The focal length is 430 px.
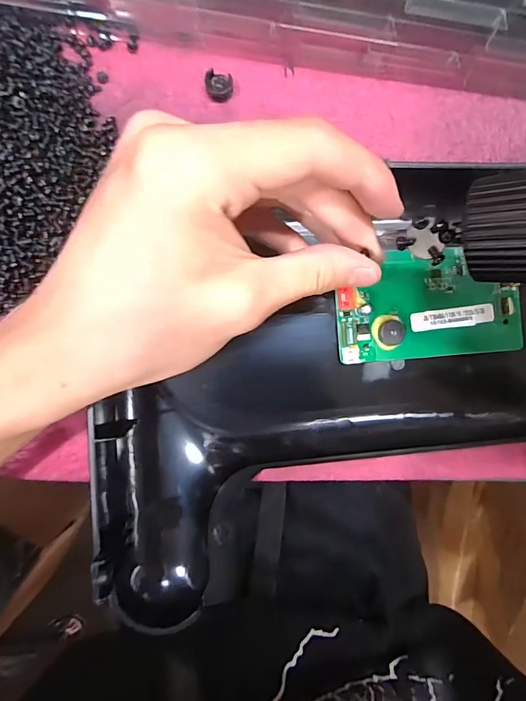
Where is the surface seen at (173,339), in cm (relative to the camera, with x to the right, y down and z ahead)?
(-2.7, -0.5, 13.9)

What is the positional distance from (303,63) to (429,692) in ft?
1.352

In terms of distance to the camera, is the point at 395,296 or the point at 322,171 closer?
the point at 322,171

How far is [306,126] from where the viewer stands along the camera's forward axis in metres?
0.115

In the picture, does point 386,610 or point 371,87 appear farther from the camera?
point 386,610

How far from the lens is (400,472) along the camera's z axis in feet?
0.794

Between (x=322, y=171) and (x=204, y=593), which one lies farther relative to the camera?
(x=204, y=593)

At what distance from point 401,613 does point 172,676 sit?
19.0 centimetres

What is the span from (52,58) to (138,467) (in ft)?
0.674

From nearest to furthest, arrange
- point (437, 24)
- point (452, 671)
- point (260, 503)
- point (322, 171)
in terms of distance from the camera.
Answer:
point (322, 171) < point (437, 24) < point (452, 671) < point (260, 503)

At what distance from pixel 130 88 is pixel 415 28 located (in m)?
0.150

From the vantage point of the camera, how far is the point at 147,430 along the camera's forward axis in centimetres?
22.4

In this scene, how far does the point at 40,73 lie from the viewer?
0.698ft

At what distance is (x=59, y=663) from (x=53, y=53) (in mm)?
337

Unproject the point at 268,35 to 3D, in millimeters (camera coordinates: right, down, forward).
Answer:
(4, -166, 213)

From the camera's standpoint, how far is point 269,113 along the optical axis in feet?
0.740

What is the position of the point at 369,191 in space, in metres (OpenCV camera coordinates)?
(0.036, -0.052, 0.133)

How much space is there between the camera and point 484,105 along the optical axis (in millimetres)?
232

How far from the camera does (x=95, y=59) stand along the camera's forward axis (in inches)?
8.66

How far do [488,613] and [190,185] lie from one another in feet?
3.144

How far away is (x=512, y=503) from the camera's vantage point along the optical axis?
698 millimetres

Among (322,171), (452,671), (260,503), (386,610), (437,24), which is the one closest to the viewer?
(322,171)

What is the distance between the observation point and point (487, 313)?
0.755 ft
